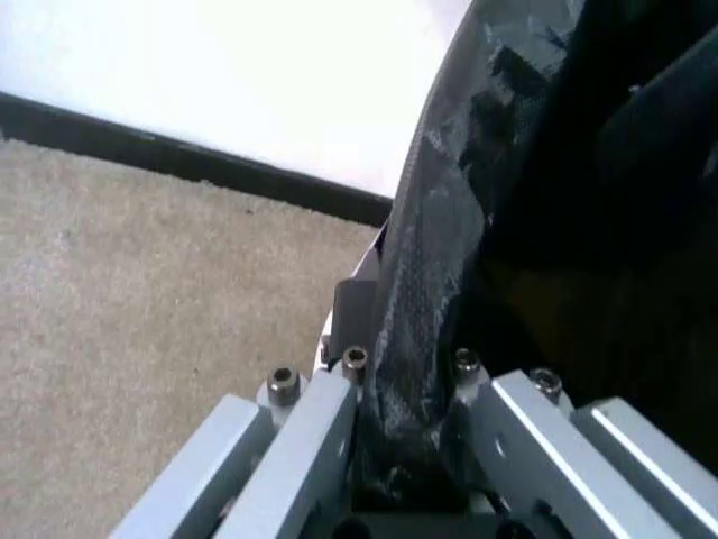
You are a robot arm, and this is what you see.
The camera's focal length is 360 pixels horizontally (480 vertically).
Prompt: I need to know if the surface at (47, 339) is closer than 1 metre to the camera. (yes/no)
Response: Yes

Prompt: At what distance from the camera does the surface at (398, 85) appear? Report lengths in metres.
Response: 0.51 metres

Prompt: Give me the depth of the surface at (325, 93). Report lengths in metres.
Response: 0.51 metres

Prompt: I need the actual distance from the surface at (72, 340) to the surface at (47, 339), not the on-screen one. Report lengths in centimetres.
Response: 2 centimetres

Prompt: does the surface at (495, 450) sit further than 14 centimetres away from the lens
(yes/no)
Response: No

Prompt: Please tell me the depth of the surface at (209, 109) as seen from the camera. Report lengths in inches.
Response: 20 inches

